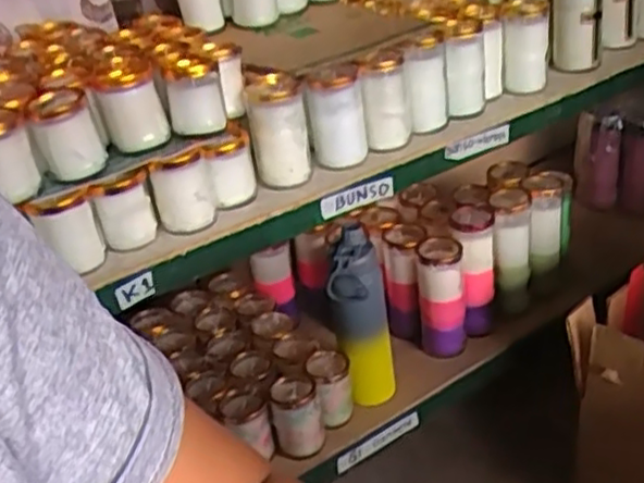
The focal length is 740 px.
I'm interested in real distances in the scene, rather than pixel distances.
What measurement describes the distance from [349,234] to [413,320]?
266 millimetres

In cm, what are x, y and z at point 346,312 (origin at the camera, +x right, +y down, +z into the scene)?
(3.5, 10.1, 105.8)

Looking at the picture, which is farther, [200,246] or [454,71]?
[454,71]

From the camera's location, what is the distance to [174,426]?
284 mm

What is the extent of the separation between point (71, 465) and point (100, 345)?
42mm

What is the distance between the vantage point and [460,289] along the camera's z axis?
1.175 meters

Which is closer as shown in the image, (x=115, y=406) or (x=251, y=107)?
(x=115, y=406)

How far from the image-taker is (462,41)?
0.975m

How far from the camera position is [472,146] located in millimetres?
991

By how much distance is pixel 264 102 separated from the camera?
2.808 feet

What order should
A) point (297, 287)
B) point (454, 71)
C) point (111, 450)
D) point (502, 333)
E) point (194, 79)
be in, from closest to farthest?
point (111, 450) → point (194, 79) → point (454, 71) → point (502, 333) → point (297, 287)

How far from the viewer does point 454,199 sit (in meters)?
1.366

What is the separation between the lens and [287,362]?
1105 mm

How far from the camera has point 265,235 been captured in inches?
32.84

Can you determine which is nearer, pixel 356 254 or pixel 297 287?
pixel 356 254

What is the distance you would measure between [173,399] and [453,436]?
1.082m

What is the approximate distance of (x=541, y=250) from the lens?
129.0 cm

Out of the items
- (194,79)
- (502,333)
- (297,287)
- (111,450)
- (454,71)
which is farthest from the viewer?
(297,287)

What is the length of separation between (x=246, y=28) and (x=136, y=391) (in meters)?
0.863

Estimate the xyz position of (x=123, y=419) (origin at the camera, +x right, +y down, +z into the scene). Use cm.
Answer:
(-7.1, 6.4, 26.9)

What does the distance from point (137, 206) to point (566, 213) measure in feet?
2.565

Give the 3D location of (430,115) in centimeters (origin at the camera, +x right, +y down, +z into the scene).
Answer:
(14.6, -16.9, 99.9)

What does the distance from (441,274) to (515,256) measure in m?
0.176
